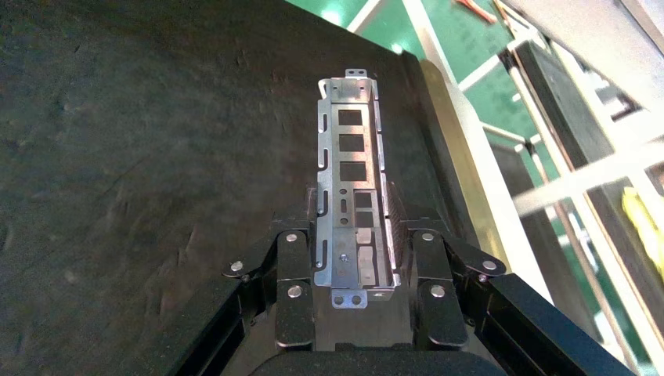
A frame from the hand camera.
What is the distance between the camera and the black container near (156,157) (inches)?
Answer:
7.5 inches
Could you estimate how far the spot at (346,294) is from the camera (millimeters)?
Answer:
134 millimeters
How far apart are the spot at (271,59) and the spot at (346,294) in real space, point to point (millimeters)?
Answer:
209 millimeters
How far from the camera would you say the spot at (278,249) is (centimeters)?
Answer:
11.4 centimeters
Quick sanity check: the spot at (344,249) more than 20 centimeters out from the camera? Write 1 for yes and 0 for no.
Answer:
0
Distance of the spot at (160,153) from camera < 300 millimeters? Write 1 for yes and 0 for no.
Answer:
1
